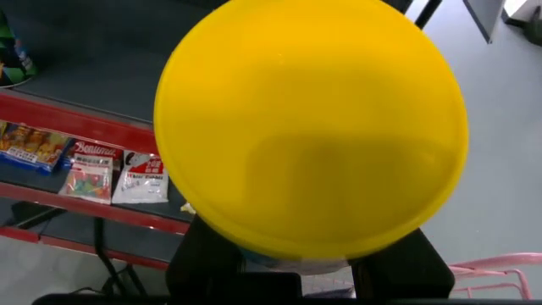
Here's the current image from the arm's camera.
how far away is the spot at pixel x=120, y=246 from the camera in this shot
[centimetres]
101.0 centimetres
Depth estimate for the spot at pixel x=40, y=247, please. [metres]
1.041 metres
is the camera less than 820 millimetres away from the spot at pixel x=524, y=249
No
